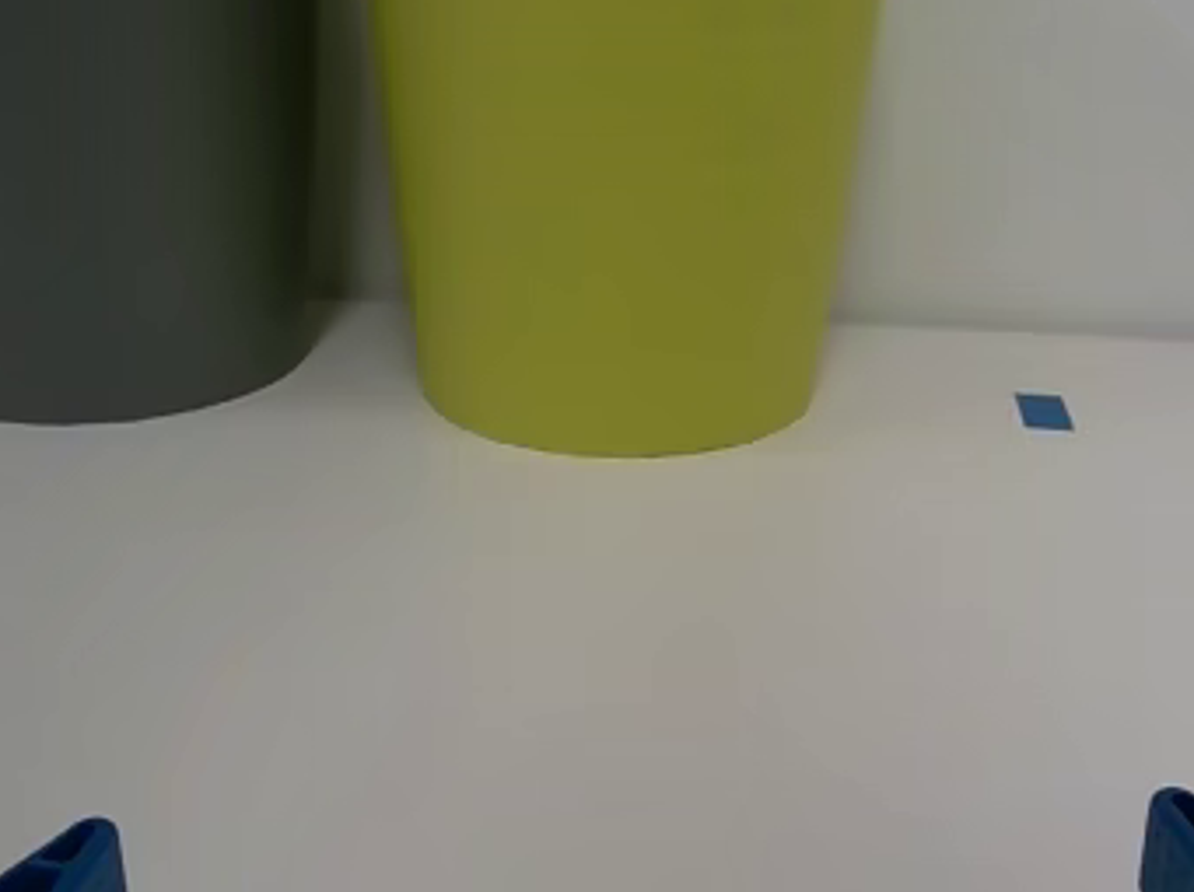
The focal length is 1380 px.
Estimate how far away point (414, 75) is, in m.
0.460
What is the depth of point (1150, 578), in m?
0.415
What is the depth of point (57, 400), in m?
0.503
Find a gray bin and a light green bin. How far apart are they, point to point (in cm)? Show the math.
Gray bin: at (71, 78), depth ≈ 44.9 cm
Light green bin: at (632, 92), depth ≈ 43.2 cm
Difference in the image plane ≈ 18.4 cm
Depth difference = 44.9 - 43.2 = 1.7 cm
Distance = √(difference in the image plane² + depth difference²) = √(18.4² + 1.7²) = 18.5 cm
